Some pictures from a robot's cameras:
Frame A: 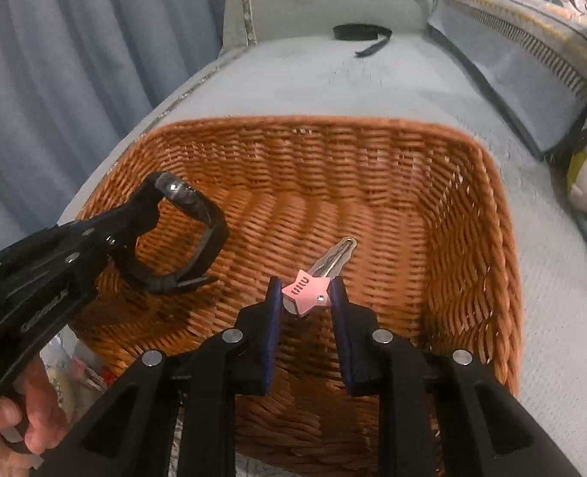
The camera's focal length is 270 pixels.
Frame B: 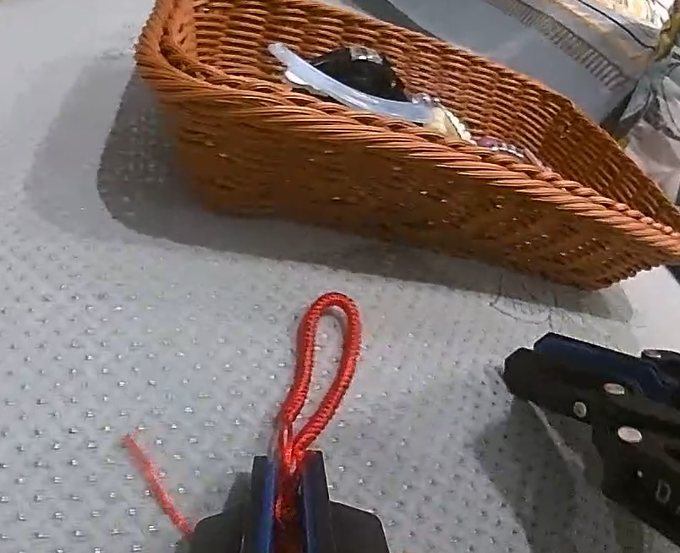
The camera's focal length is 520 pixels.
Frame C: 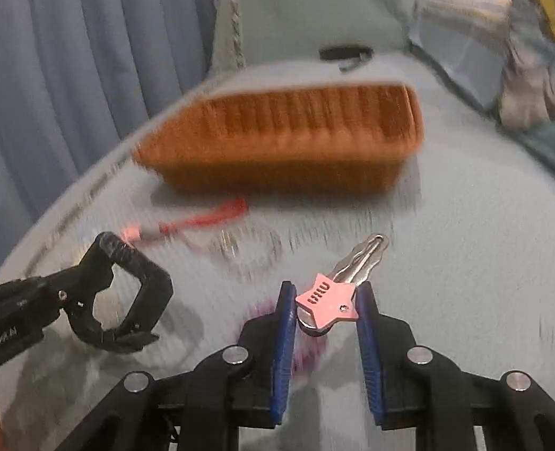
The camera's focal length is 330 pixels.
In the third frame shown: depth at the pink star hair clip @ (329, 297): 0.12 metres
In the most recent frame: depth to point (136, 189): 0.40 metres
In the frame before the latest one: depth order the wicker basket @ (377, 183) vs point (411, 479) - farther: The wicker basket @ (377, 183)
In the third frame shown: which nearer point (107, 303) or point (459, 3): Point (107, 303)
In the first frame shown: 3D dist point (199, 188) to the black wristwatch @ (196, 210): 0.12 metres
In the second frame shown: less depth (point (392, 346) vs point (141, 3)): Point (392, 346)
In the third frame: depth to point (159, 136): 0.36 metres
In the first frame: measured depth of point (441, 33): 0.50 metres
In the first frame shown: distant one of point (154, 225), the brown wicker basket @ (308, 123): The brown wicker basket @ (308, 123)
